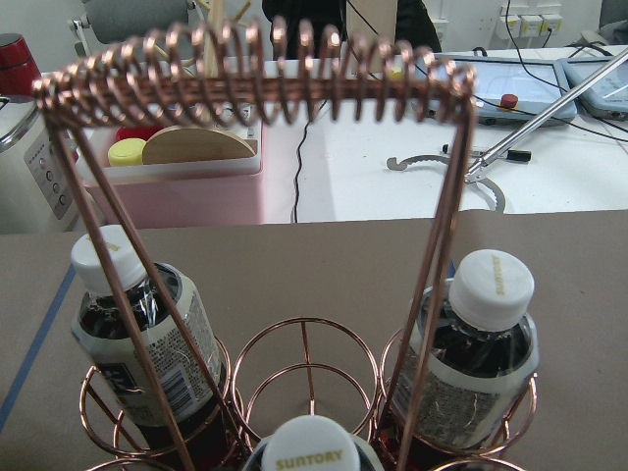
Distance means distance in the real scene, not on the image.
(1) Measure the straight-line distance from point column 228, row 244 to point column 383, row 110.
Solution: 43.7 cm
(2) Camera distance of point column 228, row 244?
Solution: 51.2 cm
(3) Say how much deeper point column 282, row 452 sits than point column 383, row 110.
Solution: 4.8 cm
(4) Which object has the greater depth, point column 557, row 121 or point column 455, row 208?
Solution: Point column 557, row 121
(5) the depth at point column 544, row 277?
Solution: 46.1 cm
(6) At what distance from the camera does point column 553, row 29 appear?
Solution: 226.8 cm
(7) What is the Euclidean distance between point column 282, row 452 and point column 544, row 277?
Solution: 40.4 cm
